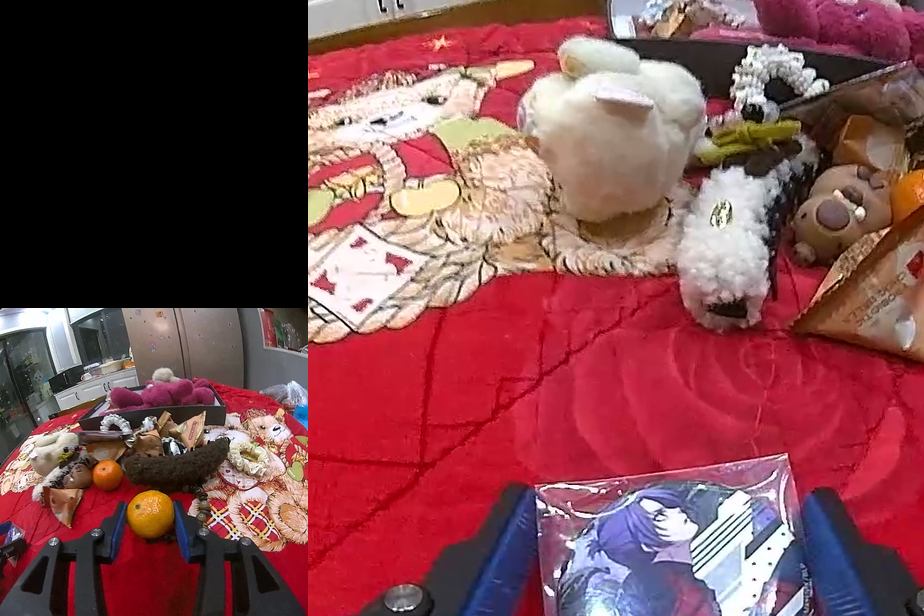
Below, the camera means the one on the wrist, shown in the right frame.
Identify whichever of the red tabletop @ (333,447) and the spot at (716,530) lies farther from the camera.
The red tabletop @ (333,447).
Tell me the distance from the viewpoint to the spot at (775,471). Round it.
5 inches.
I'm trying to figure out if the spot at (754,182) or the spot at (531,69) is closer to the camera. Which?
The spot at (754,182).
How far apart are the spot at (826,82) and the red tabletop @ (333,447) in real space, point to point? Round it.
12 inches.
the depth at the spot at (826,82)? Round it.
11 inches.
